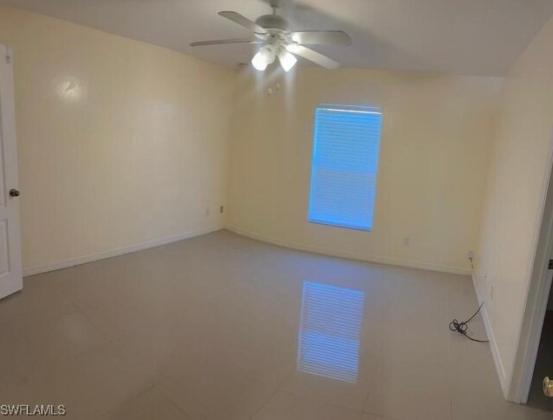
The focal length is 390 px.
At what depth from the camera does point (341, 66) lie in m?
4.71

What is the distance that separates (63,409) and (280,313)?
1.76 metres

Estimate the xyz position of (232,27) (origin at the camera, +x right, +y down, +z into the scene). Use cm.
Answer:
(-37, -154, 334)

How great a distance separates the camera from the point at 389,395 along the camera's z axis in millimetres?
2348

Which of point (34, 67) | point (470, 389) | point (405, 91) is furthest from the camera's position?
point (405, 91)

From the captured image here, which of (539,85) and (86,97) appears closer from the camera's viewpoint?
(539,85)

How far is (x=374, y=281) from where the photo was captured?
4.36 meters

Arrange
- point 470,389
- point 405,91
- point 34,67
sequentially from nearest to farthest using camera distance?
point 470,389 → point 34,67 → point 405,91

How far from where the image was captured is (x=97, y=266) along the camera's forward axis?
416 centimetres

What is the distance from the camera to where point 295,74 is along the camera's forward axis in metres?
5.16

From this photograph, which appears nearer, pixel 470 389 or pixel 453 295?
pixel 470 389

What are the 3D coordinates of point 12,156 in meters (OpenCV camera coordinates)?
(-2.14, -0.43, 3.20)

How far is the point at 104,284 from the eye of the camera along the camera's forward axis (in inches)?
145

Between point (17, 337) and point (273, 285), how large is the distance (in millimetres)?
2178

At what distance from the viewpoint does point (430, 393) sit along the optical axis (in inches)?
94.1

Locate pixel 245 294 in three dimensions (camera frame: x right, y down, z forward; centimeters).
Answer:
(-30, 80, 371)

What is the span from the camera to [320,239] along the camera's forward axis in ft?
17.3

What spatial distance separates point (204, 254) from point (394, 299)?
2.29 meters

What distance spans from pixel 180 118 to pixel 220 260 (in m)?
1.91

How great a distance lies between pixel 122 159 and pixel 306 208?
93.3 inches

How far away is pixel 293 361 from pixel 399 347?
840mm

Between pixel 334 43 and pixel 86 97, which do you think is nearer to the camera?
pixel 334 43

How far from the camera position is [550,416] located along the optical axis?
2.20 m
